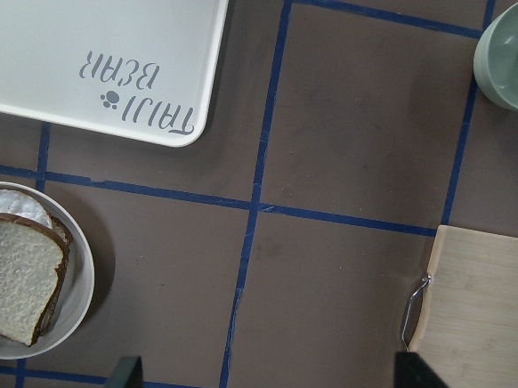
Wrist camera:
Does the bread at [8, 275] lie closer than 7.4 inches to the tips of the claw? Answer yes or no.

No.

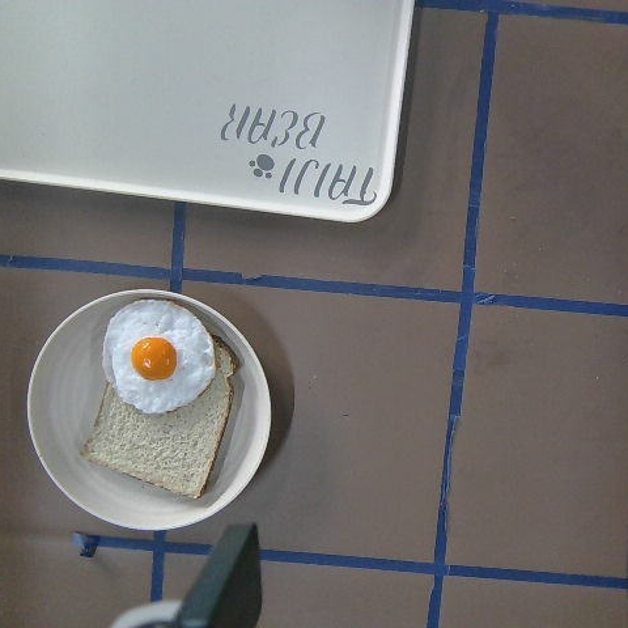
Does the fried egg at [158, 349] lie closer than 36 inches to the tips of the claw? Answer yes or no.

Yes.

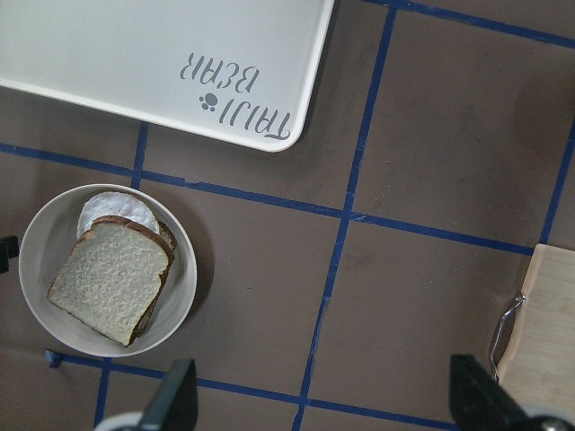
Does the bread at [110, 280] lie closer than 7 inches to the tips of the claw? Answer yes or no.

No.

